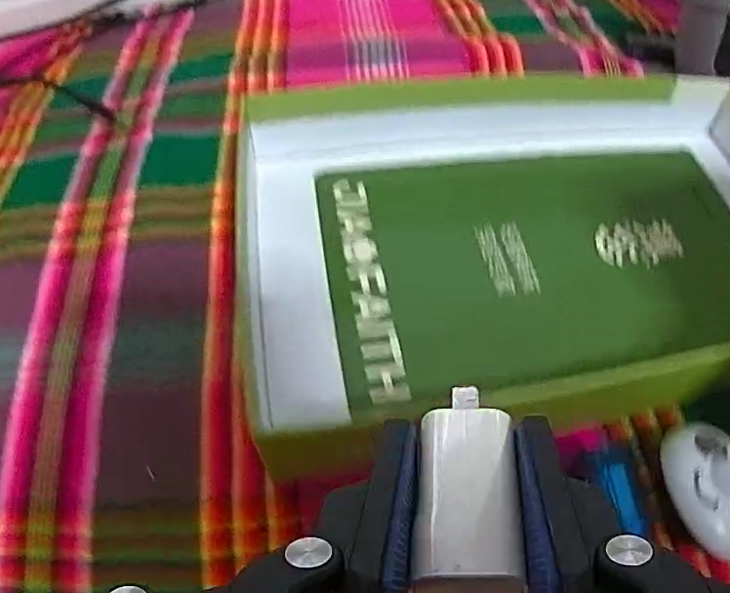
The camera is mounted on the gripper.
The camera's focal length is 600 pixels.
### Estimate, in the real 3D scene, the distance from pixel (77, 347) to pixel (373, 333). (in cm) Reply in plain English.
The 3D distance between pixel (77, 347) and pixel (373, 333) comes to 10.9 cm.

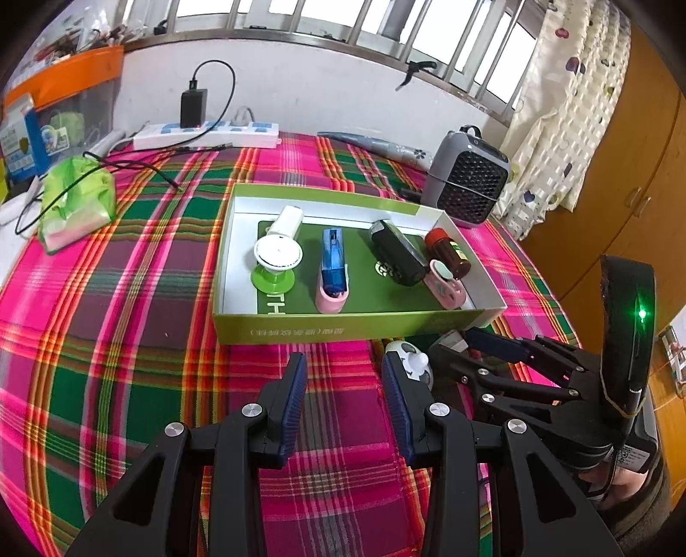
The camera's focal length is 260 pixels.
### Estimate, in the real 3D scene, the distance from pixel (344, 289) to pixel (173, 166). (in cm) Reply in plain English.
The 3D distance between pixel (344, 289) and pixel (173, 166) comes to 30.1 cm.

